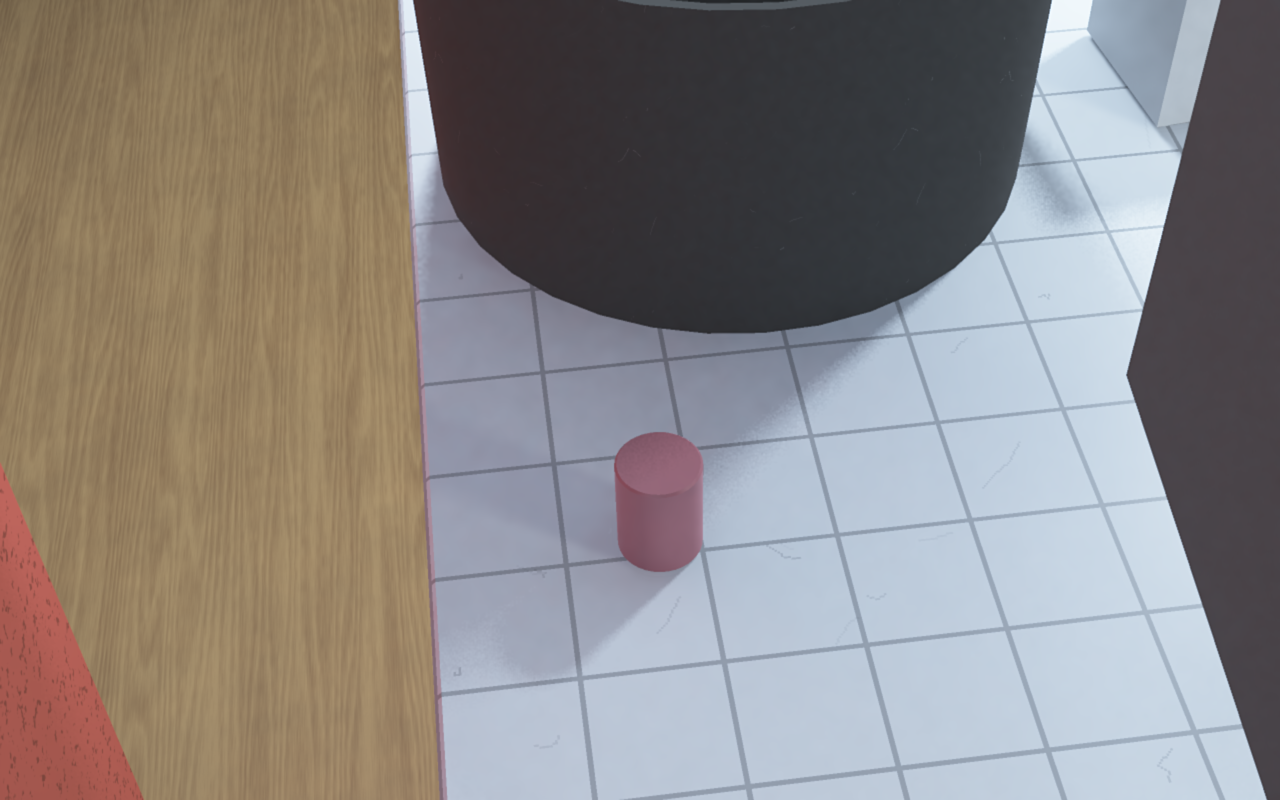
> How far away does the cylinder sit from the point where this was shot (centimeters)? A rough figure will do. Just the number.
44
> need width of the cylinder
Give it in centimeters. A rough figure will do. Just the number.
2
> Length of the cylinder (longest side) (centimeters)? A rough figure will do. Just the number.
4
